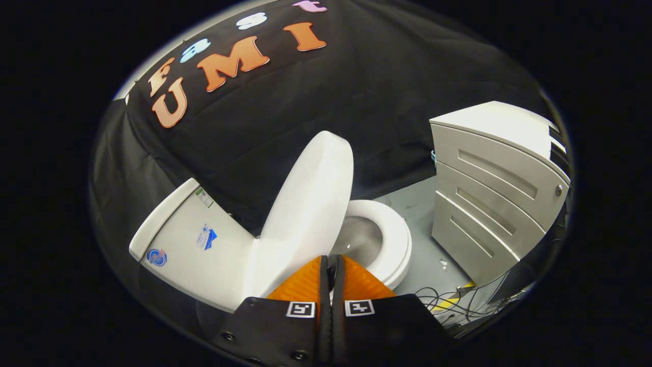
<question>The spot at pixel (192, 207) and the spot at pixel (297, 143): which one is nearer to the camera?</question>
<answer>The spot at pixel (192, 207)</answer>
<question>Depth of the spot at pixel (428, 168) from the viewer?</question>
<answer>Approx. 1353 mm</answer>
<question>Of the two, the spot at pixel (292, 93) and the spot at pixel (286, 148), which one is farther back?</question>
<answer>The spot at pixel (286, 148)</answer>
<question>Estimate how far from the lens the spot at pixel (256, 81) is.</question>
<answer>Approx. 720 mm</answer>
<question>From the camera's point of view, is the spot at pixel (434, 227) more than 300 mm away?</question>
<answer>Yes</answer>
